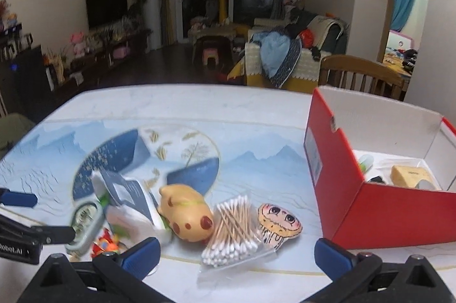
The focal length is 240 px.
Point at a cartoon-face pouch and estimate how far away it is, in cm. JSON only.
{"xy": [279, 225], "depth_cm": 24.6}
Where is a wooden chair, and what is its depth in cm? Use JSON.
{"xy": [362, 71], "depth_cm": 92.2}
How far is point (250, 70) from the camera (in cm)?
176.1
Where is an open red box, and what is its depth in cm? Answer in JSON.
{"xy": [388, 199], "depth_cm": 18.8}
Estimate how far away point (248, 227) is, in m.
0.24
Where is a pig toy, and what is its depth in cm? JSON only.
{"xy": [186, 215], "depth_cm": 23.1}
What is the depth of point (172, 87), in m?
0.59
